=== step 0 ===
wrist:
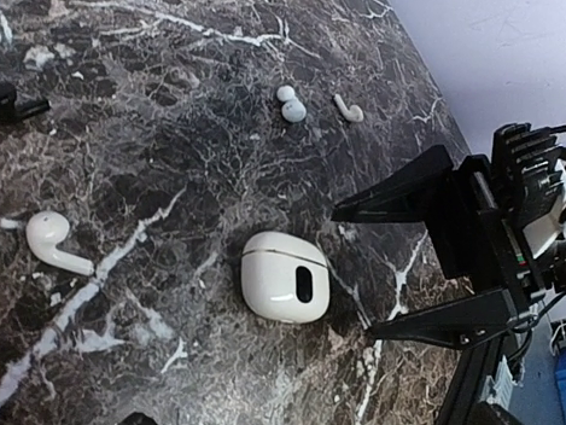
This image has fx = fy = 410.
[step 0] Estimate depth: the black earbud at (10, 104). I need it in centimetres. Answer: That's 13.8 cm.
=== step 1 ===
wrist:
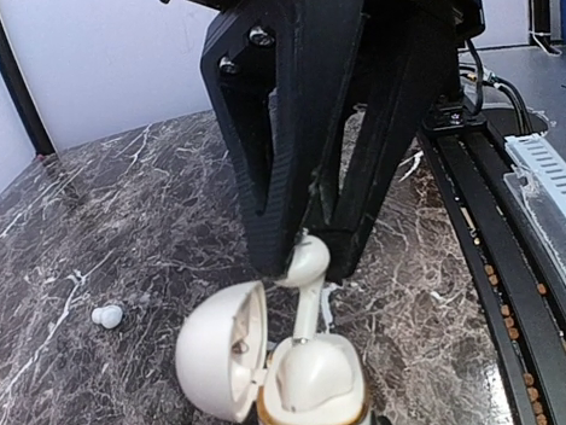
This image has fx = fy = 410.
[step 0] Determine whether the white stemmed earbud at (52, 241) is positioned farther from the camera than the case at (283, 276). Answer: no
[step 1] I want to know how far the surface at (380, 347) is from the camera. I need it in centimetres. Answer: The camera is 22.8 cm from the surface at (380, 347).
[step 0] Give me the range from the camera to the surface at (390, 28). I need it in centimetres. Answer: Roughly 56.6 cm.
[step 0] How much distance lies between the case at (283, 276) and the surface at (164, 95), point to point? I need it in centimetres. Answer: Somewhere around 11.6 cm.
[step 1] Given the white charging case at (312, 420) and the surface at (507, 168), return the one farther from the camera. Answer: I'd go with the surface at (507, 168).
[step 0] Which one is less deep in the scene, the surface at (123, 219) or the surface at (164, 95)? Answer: Pretty sure it's the surface at (123, 219).
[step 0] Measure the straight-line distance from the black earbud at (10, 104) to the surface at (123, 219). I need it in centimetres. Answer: approx 7.0 cm
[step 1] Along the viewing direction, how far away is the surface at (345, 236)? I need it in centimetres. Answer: 10.9 cm, roughly.
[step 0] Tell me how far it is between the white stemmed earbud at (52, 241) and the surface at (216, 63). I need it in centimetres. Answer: Close to 16.3 cm.
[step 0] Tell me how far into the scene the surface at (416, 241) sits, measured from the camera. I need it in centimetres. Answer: About 36.5 cm.
